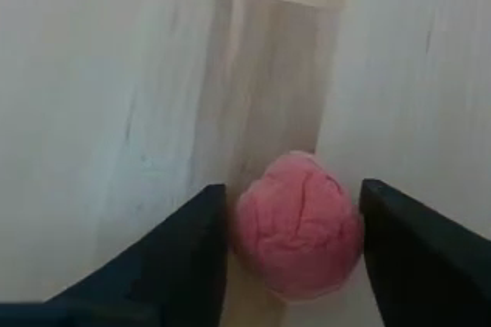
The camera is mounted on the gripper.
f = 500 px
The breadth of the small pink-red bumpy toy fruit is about 1in.
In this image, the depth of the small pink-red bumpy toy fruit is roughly 4in.
